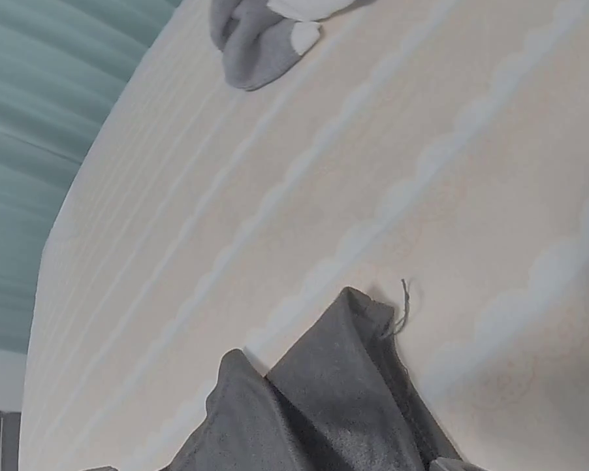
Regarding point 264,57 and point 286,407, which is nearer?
point 286,407

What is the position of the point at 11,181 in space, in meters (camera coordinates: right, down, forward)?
(-1.324, -0.314, 1.310)

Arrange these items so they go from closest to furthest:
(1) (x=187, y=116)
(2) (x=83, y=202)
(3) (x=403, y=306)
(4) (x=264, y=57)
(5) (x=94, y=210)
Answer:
(3) (x=403, y=306)
(4) (x=264, y=57)
(1) (x=187, y=116)
(5) (x=94, y=210)
(2) (x=83, y=202)

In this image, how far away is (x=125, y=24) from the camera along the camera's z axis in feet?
3.773

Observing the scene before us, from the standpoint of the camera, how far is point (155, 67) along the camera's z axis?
2.517 ft

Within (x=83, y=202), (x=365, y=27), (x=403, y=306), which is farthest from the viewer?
(x=83, y=202)

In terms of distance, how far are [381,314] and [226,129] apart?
0.832 ft

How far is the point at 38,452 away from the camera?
506mm

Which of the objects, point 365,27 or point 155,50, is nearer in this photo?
point 365,27

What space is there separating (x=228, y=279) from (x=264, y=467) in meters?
0.129

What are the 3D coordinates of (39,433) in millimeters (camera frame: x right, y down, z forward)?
(-556, 408, 530)

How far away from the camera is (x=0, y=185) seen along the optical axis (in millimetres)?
1295

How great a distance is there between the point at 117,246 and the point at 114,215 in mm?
91

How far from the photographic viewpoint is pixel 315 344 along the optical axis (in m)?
0.156

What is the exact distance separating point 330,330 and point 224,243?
13.1 cm

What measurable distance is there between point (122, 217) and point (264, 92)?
30.7cm

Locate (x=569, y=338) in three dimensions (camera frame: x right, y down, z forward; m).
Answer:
(0.098, 0.031, 0.098)

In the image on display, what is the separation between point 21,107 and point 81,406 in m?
1.397

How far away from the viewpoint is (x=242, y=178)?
0.899ft

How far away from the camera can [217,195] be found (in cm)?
29.0

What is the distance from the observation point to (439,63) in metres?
0.183

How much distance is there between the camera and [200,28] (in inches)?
23.41

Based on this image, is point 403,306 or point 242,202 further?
point 242,202
